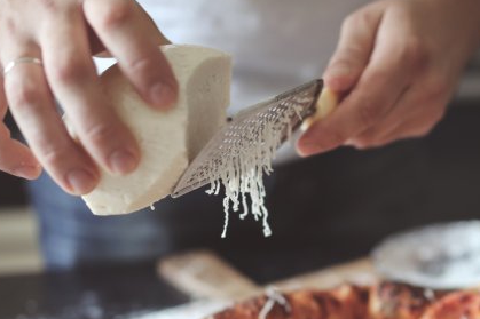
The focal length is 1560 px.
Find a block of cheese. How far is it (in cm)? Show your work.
Pixel: (165, 128)
Endpoints: (108, 214), (215, 49)
Size in pixels = √((215 - 108)² + (214 - 49)²) = 197 px
True size ≈ 9.1 cm
Distance from the camera = focal length · true size / size in pixels = 1560 · 9.1 / 197 = 72.1 cm
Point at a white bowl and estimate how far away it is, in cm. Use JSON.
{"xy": [461, 254], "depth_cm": 106.0}
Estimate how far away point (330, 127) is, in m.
0.832
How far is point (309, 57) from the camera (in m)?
1.070
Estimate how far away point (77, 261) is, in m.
1.095
